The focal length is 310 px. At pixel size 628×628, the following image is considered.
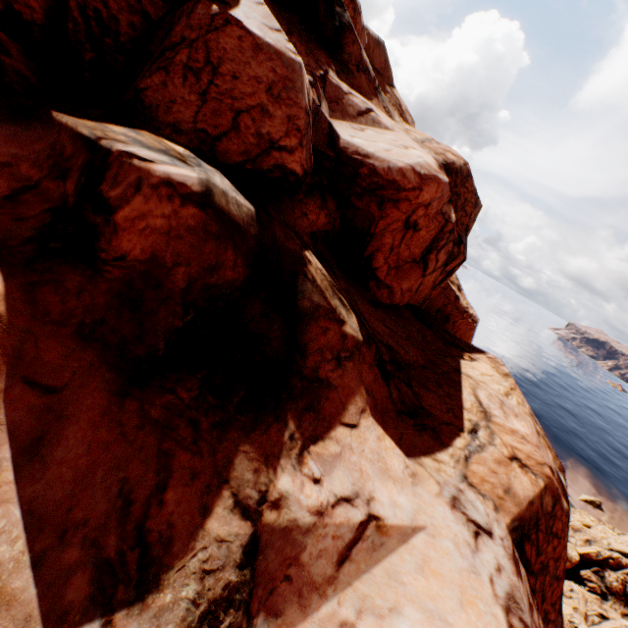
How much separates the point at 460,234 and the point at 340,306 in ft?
37.2

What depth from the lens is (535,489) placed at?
30.8 ft

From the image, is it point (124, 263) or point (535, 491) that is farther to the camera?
point (535, 491)

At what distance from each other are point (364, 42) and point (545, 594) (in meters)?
29.1

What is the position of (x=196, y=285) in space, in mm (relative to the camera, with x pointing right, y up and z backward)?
(-2525, 623, -6762)

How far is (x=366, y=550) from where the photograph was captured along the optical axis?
677 centimetres

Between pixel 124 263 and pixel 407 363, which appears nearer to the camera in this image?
pixel 124 263

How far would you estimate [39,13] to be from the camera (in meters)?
8.09

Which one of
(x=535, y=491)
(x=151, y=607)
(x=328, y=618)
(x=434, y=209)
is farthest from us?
(x=434, y=209)

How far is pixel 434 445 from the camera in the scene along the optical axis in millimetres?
9453

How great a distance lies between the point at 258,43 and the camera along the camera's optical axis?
8609mm

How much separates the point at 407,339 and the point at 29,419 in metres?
11.4

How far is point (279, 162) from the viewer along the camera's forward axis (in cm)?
930

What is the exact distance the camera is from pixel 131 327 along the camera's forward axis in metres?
6.24

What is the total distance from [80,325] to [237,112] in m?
6.89

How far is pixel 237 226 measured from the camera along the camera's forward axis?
6848mm

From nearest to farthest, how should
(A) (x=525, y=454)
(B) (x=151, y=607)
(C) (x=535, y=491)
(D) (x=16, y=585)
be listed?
(D) (x=16, y=585)
(B) (x=151, y=607)
(C) (x=535, y=491)
(A) (x=525, y=454)

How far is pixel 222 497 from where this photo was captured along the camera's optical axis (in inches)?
229

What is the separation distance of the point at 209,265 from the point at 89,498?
4.40 metres

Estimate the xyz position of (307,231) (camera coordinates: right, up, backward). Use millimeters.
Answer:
(-221, 2868, -10859)

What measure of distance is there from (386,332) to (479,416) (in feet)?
13.9

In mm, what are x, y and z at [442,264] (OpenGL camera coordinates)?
(6774, 2621, -16609)

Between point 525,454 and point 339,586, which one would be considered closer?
point 339,586
